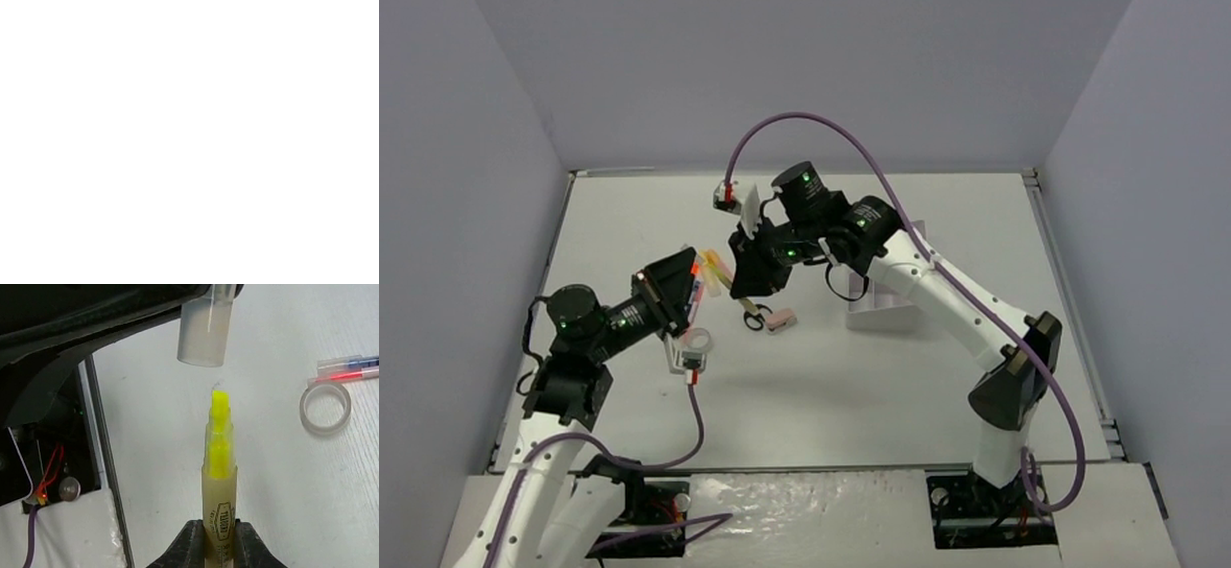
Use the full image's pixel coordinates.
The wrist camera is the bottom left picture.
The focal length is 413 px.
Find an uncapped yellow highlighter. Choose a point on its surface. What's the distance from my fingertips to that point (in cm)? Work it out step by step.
Where the fingertips would meet: at (218, 530), depth ≈ 14.9 cm
Uncapped yellow highlighter: at (220, 499), depth ≈ 12.5 cm
Ahead = object depth − fingertip depth = 12.5 − 14.9 = -2.4 cm
Right of the fingertips ≈ 0.1 cm
Down from the fingertips ≈ -1.3 cm
Distance = √(ahead² + right² + down²) = √((-2.4)² + 0.1² + (-1.3)²) = 2.7 cm
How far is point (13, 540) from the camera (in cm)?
51.0
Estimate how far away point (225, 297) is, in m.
0.096
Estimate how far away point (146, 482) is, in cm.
46.4
